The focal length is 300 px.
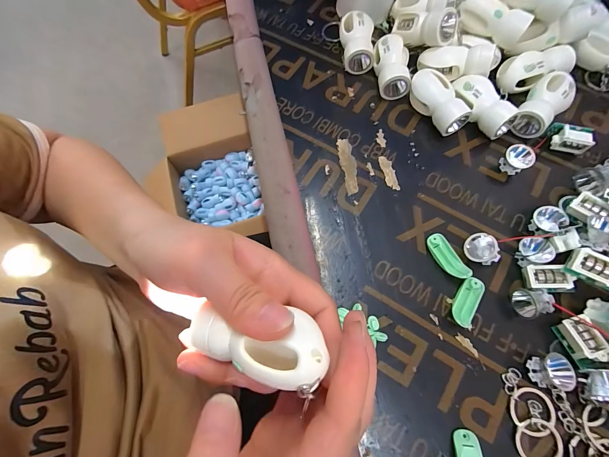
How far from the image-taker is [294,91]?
12.45 inches

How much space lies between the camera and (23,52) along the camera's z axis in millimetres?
1590

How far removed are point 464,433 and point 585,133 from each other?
0.269 metres

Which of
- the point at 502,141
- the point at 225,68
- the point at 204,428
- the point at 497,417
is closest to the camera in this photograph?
the point at 204,428

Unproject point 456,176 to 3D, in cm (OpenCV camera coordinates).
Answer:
(13.9, -4.7, 27.6)

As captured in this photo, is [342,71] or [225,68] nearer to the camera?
[342,71]

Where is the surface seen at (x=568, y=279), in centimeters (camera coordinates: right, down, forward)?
(19.4, 3.7, 22.1)

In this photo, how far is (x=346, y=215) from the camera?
10.53 inches

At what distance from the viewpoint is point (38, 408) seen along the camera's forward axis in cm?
19.8

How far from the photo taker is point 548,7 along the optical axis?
0.266 meters

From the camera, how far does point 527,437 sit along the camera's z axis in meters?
0.204

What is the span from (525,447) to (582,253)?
0.450 feet

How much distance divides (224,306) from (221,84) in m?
1.401

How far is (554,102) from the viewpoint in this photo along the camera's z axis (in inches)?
10.47

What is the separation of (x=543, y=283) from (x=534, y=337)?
4.1cm

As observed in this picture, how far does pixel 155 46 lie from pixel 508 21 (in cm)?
153.9

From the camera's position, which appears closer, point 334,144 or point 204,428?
point 204,428

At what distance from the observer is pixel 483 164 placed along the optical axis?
280 mm

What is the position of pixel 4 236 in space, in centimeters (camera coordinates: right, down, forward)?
(-20.9, 0.5, 20.9)

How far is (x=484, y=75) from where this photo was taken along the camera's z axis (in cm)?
27.7

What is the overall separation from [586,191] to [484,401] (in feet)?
0.574

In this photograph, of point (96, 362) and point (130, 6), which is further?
point (130, 6)

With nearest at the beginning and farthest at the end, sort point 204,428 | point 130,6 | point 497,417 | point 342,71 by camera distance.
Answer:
point 204,428
point 497,417
point 342,71
point 130,6
